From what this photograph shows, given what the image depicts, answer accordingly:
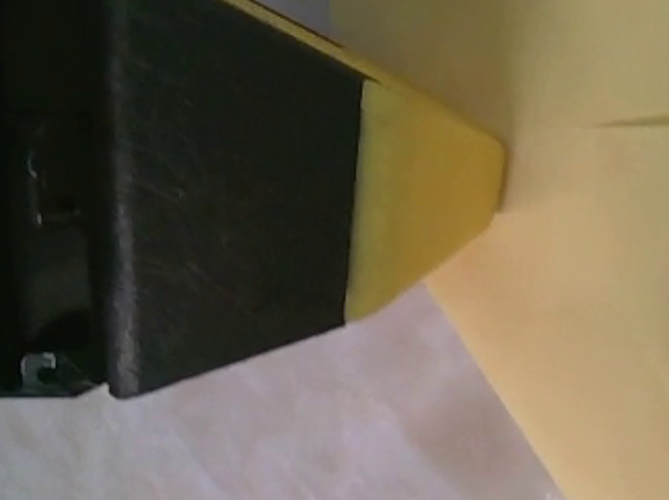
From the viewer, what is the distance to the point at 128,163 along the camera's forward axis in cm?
10.2

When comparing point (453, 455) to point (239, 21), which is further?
point (453, 455)

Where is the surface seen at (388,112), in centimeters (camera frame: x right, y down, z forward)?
(0.8, -1.8, 11.2)

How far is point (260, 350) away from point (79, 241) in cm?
2.7

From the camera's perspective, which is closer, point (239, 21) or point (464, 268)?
point (239, 21)

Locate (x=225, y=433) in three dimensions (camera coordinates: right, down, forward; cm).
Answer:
(-2.9, 4.9, 21.8)

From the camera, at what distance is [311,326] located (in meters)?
0.11

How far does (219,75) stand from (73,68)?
0.054 ft

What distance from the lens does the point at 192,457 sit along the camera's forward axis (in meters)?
0.23

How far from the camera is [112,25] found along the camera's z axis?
100mm

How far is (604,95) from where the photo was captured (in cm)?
12.8

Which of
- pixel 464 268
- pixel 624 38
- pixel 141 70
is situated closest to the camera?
pixel 141 70

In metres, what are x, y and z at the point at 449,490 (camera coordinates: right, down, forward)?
(0.023, 0.049, 0.160)

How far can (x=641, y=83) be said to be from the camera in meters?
0.12

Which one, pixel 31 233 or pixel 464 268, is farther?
pixel 464 268

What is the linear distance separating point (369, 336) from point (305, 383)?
26 millimetres

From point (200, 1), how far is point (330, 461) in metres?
0.12

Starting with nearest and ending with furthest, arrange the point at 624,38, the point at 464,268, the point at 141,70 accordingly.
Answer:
the point at 141,70 < the point at 624,38 < the point at 464,268

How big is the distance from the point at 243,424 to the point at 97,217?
0.381ft

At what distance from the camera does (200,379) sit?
0.22 metres

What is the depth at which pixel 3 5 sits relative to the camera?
9.9 centimetres

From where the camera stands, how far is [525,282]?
0.14 m

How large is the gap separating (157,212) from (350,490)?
3.98 inches
